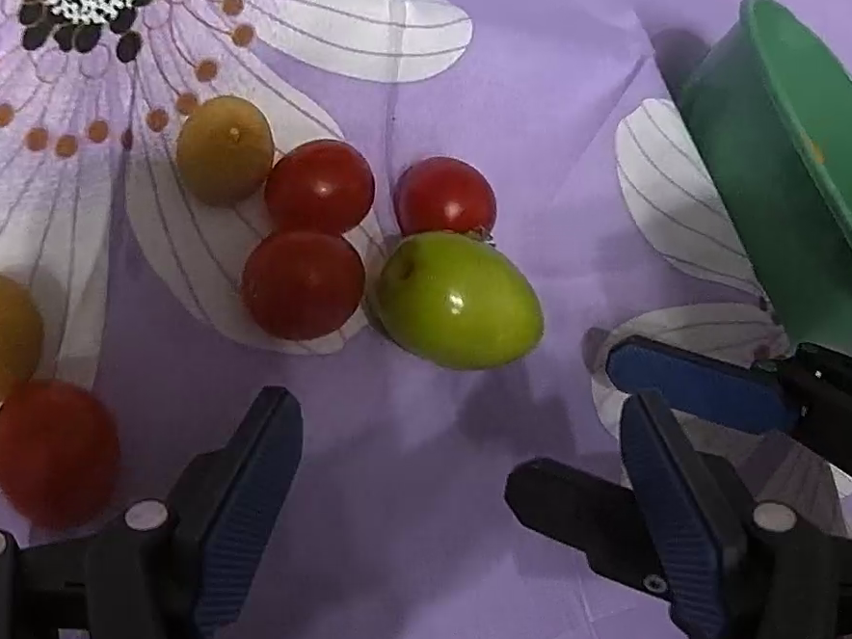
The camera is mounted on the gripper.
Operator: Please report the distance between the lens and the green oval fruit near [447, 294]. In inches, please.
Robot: 5.5 in
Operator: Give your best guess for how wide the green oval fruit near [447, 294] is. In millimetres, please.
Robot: 45 mm
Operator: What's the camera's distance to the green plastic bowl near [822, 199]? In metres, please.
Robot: 0.184 m
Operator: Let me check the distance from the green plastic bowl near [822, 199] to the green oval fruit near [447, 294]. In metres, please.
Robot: 0.142 m
